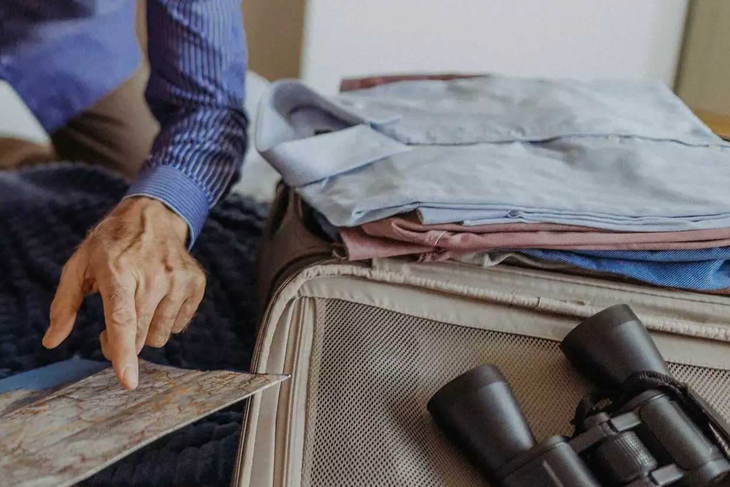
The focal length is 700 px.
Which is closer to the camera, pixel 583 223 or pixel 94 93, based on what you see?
pixel 583 223

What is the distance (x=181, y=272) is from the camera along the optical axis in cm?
69

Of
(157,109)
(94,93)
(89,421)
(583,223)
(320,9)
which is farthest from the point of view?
(320,9)

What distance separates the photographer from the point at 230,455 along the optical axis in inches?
24.7

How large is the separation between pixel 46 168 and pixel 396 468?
82cm

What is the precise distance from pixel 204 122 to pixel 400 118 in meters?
0.25

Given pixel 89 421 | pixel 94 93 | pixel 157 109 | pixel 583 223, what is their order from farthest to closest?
pixel 94 93 → pixel 157 109 → pixel 583 223 → pixel 89 421

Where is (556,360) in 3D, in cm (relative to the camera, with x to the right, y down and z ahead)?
(18, 11, 65)

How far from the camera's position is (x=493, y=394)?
1.87ft

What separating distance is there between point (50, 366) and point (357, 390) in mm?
310

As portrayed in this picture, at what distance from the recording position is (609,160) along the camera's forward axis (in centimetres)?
76

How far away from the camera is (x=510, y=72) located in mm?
1697

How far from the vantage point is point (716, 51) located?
1732 mm

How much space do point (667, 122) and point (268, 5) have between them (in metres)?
1.12

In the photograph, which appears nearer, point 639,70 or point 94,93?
point 94,93

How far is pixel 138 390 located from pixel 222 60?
49 cm

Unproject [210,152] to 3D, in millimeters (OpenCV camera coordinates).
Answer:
(-192, -114, 871)

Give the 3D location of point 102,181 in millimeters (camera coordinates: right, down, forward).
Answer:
(-397, -93, 1048)

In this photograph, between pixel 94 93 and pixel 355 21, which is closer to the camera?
pixel 94 93

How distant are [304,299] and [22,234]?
48 cm

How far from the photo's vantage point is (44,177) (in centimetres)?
108

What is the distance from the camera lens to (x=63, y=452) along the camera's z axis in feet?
1.53

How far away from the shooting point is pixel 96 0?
3.48 feet
